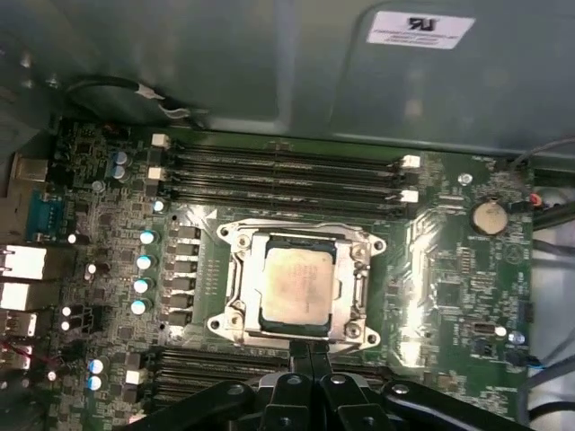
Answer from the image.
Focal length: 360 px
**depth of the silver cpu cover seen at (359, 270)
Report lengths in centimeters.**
The silver cpu cover seen at (359, 270) sits about 21.1 cm away.

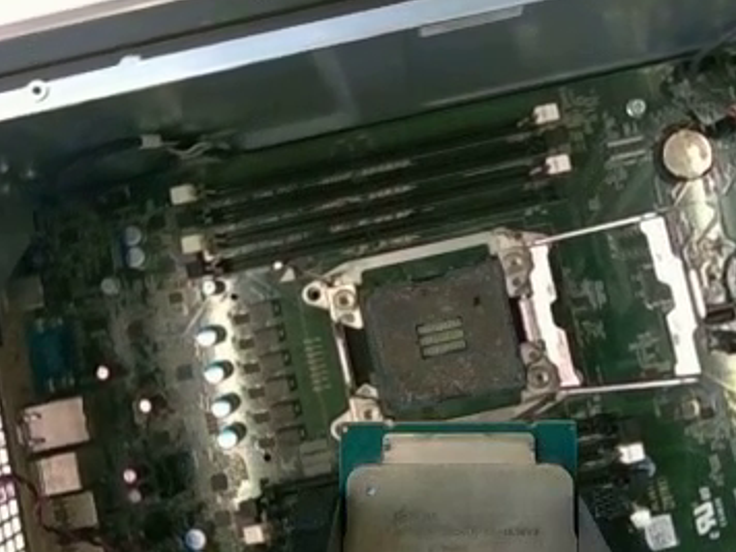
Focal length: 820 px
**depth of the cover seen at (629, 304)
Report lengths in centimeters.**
The cover seen at (629, 304) sits about 33.0 cm away.

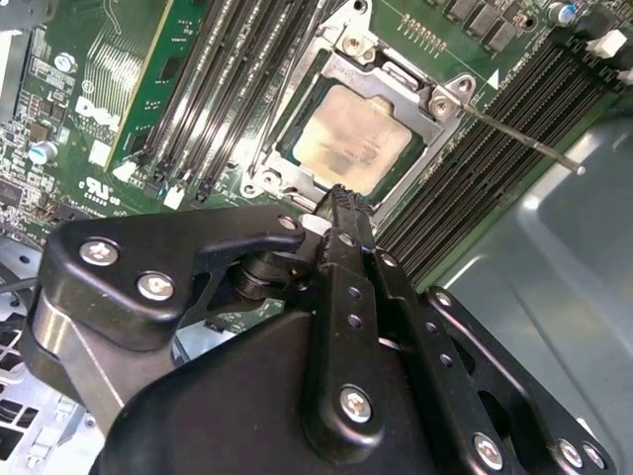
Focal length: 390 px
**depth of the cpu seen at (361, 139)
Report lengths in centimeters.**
The cpu seen at (361, 139) sits about 17.4 cm away.

